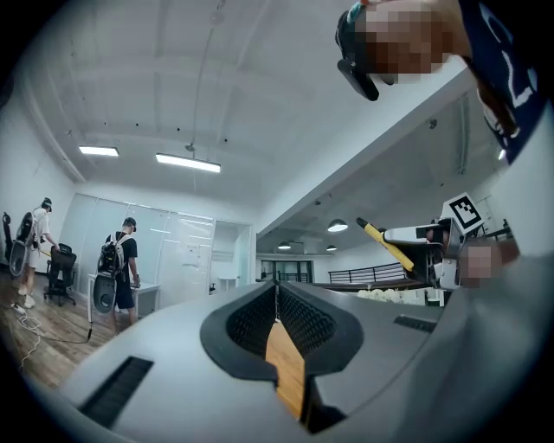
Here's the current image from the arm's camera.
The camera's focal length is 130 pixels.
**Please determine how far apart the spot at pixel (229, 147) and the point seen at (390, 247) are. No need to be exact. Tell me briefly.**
About 11 feet.

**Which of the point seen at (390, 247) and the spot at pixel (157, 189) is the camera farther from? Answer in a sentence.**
The spot at pixel (157, 189) is more distant.

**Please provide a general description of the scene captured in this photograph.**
The photograph is a wide-angle view of a bright, white-walled indoor room with ceiling lights and a wood-look floor. Grey and black gripper parts fill the foreground, while a person with a blurred face leans in from the upper right beside a device bearing a black-and-white square marker. On the left, two people wearing caps and carrying gear on their backs stand near an office chair and a white table.

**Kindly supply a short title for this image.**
Fisheye Gripper View of a Bright Workspace

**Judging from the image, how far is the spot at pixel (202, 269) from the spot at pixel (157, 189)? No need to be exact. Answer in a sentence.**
That's roughly 8 feet.

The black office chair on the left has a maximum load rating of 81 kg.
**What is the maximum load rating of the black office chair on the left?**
The maximum load rating of the black office chair is 81 kg.

